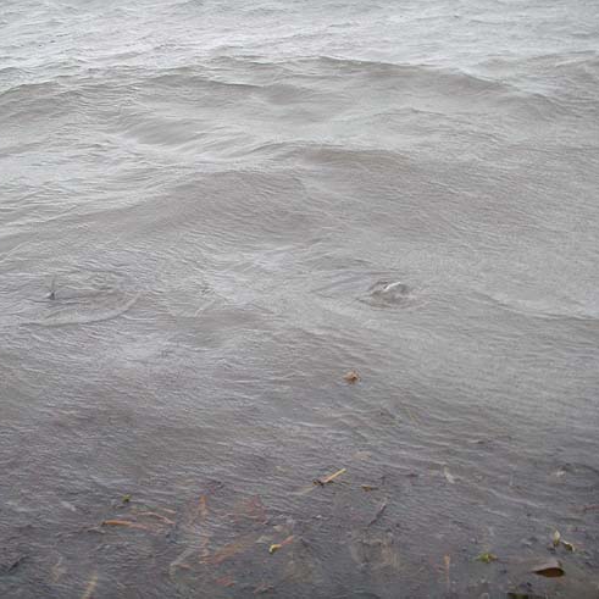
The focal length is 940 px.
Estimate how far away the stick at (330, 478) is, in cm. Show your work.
Edge pixels: (315, 484), (346, 469)
Physical size ≈ 8.5 cm
Size in the image = sqrt((346 - 315)^2 + (484 - 469)^2) = 34 px
Distance = focal length * physical size / size in the image = 940 * 8.5 / 34 = 235.0 cm
